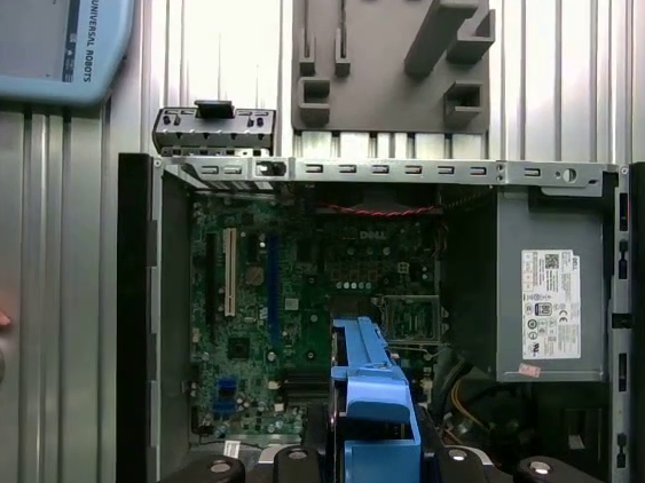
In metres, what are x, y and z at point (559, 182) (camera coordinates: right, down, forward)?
(0.162, -0.040, 0.303)

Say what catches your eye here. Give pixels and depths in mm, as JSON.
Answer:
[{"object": "case", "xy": [136, 311], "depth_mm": 298}, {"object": "pendant", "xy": [39, 25], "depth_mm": 448}]

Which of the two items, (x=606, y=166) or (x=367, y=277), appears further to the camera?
(x=367, y=277)

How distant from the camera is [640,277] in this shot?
0.993 feet

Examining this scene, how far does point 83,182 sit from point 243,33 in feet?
0.743

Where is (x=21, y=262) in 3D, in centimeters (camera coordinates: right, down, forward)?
(-30.9, 2.2, 47.0)

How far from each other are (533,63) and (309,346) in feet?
1.250

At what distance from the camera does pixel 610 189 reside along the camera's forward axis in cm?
30.7

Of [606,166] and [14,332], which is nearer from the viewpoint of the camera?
[606,166]

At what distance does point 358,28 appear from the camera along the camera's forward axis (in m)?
0.469

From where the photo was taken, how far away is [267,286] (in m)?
0.452

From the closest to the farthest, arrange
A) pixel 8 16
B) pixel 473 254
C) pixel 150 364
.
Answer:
pixel 150 364, pixel 473 254, pixel 8 16

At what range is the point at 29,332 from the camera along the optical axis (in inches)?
18.51

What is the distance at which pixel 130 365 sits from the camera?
0.297m

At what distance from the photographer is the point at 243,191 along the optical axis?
1.450 feet

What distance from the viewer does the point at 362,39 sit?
0.469 meters

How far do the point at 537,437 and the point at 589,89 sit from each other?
37.1 cm

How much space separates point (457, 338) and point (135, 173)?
297 millimetres
